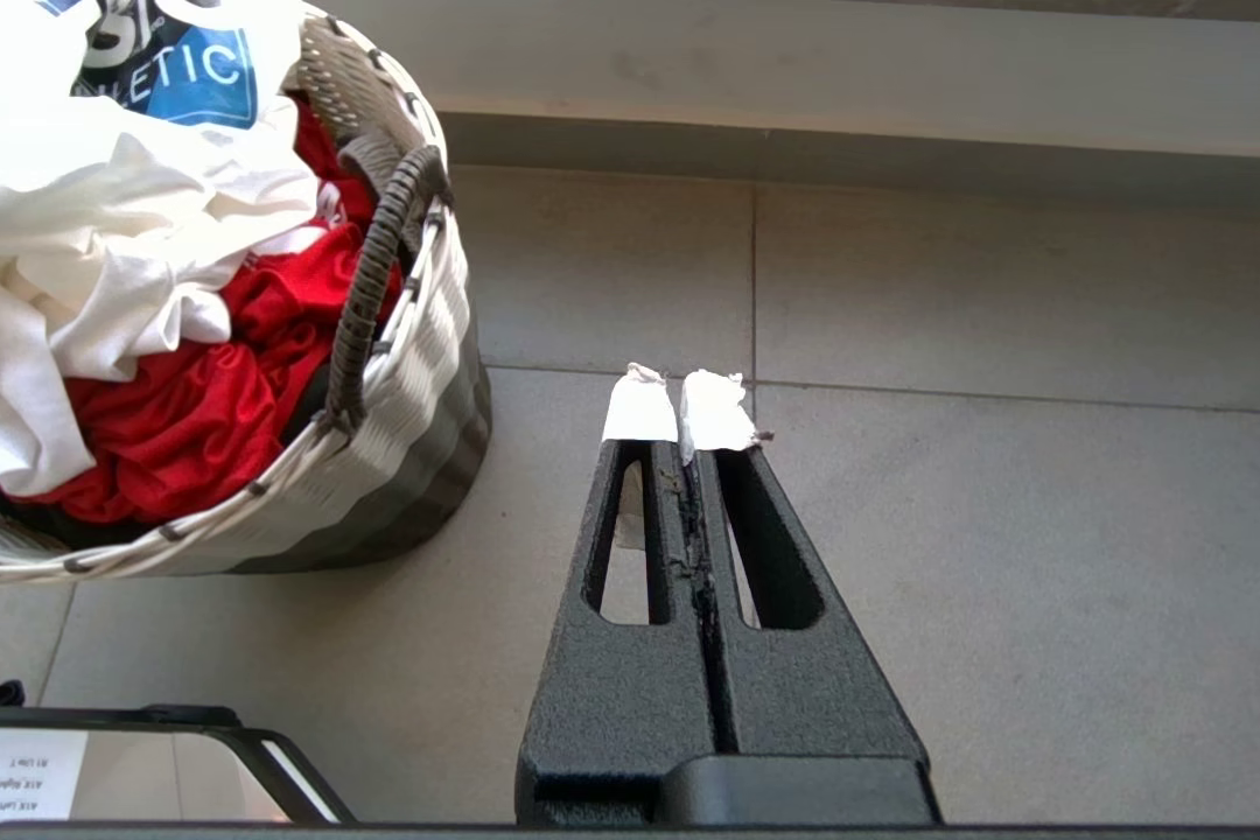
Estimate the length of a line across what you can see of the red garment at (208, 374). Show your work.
Physical size ~ 23.5 cm
Edge pixels: (86, 521), (366, 184)
Size in the image = sqrt((366 - 86)**2 + (521 - 184)**2) = 438 px
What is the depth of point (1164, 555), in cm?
61.8
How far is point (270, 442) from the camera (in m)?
0.34
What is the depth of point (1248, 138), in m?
0.68
